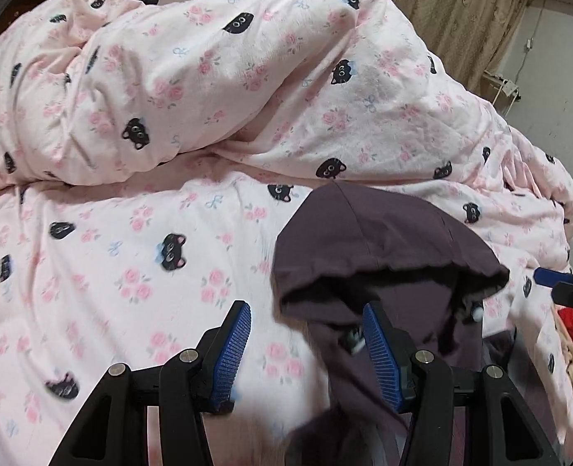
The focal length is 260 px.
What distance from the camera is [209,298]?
188 mm

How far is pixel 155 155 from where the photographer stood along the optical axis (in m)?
0.23

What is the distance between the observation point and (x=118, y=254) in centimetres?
19.2

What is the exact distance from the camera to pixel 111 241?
19.7cm

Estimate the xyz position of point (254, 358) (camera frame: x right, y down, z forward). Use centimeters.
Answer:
(-2.3, 8.7, 16.2)

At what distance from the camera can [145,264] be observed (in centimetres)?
19.4

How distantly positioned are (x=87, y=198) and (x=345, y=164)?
29.4 centimetres

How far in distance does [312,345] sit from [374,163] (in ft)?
0.64

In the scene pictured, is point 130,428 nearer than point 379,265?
Yes

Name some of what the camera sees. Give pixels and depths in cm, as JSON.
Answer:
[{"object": "bunched pink duvet", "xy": [220, 70], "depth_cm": 18.1}, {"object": "dark purple hooded jacket", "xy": [386, 252], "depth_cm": 15.9}]

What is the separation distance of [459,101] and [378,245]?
0.782 ft

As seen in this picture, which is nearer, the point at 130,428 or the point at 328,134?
the point at 130,428

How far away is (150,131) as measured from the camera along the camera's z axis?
0.20 meters

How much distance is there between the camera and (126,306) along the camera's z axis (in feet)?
0.54

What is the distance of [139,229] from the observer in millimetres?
211

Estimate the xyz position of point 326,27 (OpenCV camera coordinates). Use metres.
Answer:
(0.035, -0.201, 0.187)

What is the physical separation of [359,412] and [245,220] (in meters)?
0.18

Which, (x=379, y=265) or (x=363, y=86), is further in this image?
(x=363, y=86)
